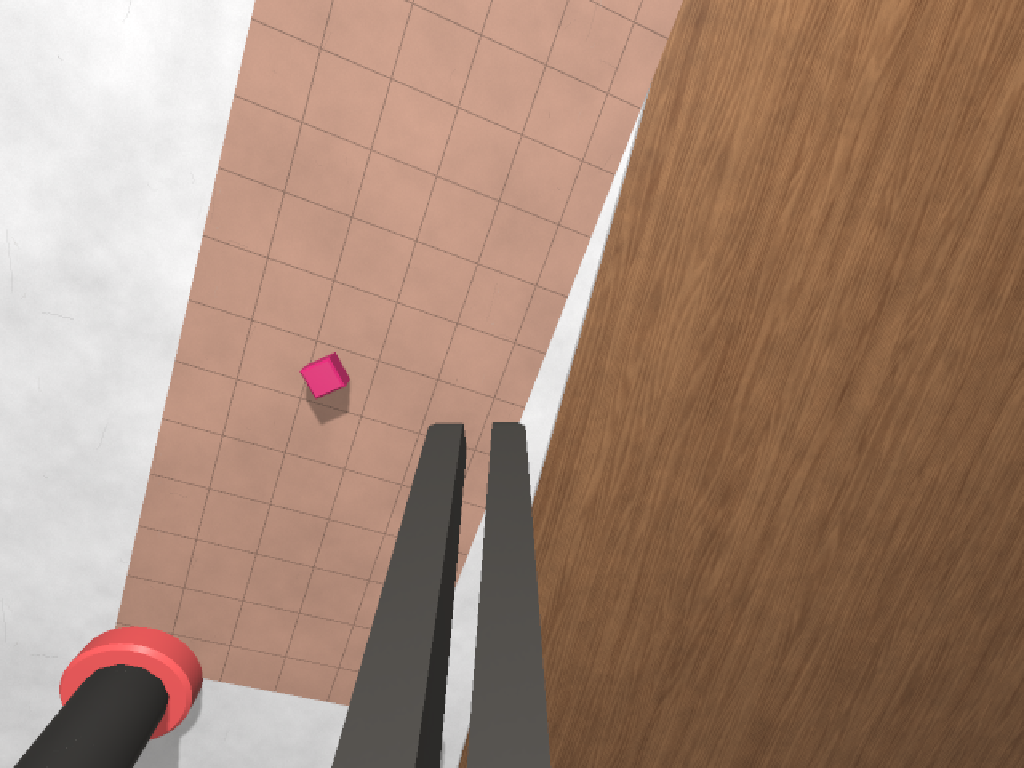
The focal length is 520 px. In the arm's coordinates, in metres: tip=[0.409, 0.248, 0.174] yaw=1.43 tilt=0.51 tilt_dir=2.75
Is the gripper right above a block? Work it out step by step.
Block: at (325, 375)
Where the gripper would land: (460, 299)
Gap right in the image: about -0.088 m
Gap up in the image: about -0.043 m
Image right, in the arm's axes = (cos(yaw), sin(yaw)) = (cos(1.43), sin(1.43)) = (0.140, 0.990)
Image up, in the arm's axes = (-sin(yaw), cos(yaw)) = (-0.990, 0.140)
Move = gap right * image right + gap up * image up = -0.088 * (0.140, 0.990) + (-0.043) * (-0.990, 0.140) = (0.030, -0.093) m
Goal = tip + move = (0.409, 0.248) + (0.030, -0.093) = (0.439, 0.155) m
Distance to move = sqrt(0.030^2 + (-0.093)^2) = 0.098 m
Lined up (within 0.02 m)? 0.098 >= 0.02, so no
